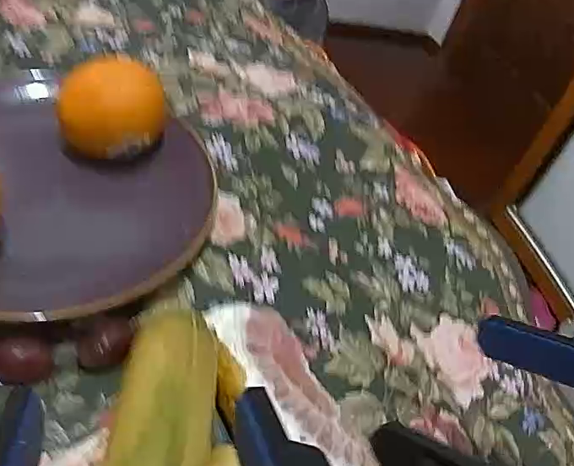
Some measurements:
Operator: From where the camera stands, is pixel column 342, row 240 or pixel column 532, row 166 closer?
Robot: pixel column 342, row 240
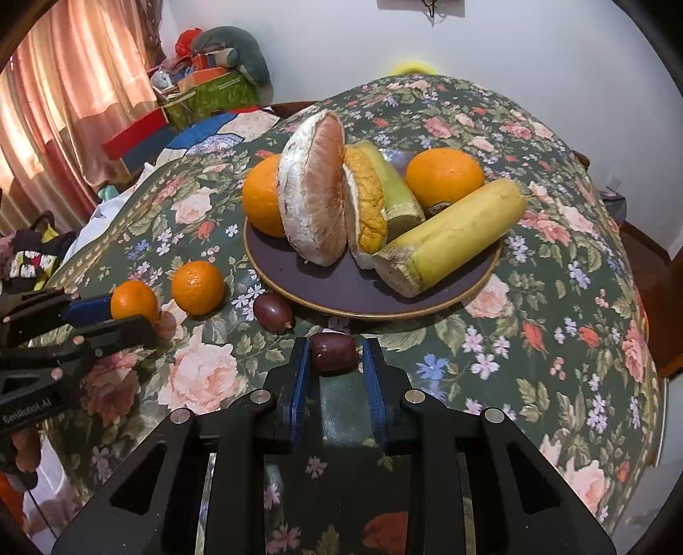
Operator: From where the camera stands, is pixel column 237, row 158 or pixel column 460, row 269 closer?
Robot: pixel column 460, row 269
